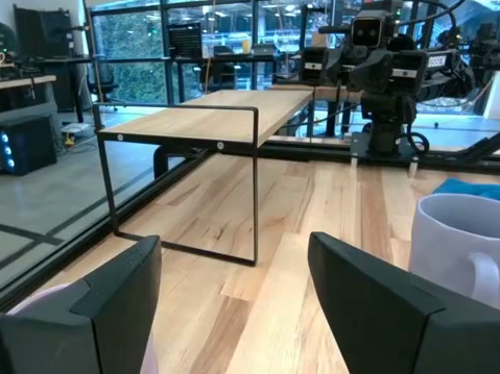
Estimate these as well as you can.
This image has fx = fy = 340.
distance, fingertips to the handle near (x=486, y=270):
23.9cm
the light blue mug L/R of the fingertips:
right
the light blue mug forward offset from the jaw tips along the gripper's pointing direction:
12.8cm
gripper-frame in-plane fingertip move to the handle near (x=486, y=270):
right by 19.5cm, down by 8.2cm
